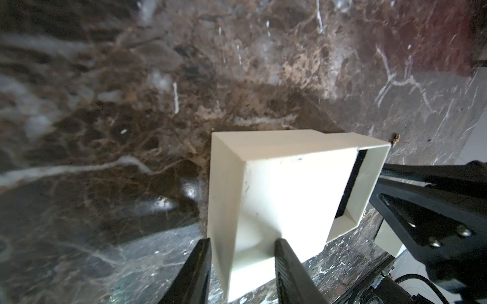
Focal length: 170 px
Prompt: What is the Euclidean distance from the gripper fingertips to the box seen at <279, 174> in mm?
Response: 50 millimeters

